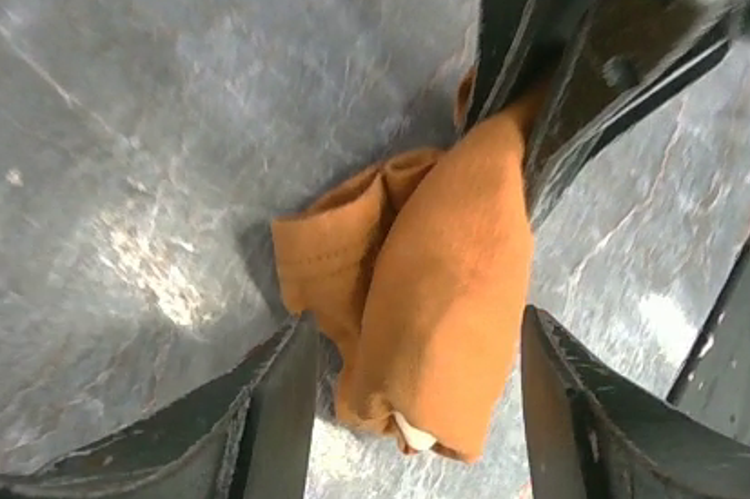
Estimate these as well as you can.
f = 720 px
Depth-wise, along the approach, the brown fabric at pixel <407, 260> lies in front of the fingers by 3 centimeters.
